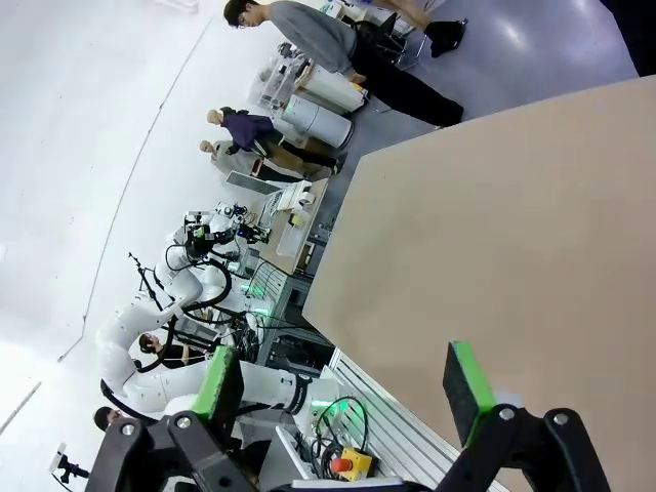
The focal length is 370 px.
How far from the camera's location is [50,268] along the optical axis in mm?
3335

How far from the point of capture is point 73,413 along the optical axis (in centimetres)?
240.5

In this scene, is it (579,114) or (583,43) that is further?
(583,43)

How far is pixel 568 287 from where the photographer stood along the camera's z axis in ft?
1.359

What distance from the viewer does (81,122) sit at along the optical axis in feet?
10.553

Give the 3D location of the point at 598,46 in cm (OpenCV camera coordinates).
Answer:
(139.7, -107.5, 134.2)

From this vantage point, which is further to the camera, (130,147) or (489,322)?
(130,147)

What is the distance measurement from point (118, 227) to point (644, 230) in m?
4.208

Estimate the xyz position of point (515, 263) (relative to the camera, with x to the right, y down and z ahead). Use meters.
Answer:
(0.281, 0.017, 0.515)

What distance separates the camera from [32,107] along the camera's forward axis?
2935 millimetres

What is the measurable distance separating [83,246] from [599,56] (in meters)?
4.691

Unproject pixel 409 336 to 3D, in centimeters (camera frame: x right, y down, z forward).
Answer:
(15.3, 16.1, 69.0)

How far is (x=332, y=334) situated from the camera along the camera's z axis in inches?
39.11

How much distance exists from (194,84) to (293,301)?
295.7 centimetres

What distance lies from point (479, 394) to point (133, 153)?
4.176 metres

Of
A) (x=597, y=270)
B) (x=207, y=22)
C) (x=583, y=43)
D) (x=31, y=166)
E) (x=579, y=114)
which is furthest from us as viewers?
(x=207, y=22)

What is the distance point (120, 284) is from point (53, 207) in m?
1.175

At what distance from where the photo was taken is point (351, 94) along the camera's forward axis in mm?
3767

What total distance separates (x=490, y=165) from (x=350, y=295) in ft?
1.661

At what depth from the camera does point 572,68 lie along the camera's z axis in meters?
1.504

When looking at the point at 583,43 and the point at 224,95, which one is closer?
the point at 583,43

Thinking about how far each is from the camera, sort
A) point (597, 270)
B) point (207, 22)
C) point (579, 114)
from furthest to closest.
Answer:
1. point (207, 22)
2. point (579, 114)
3. point (597, 270)

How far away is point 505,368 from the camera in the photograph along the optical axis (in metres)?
0.461
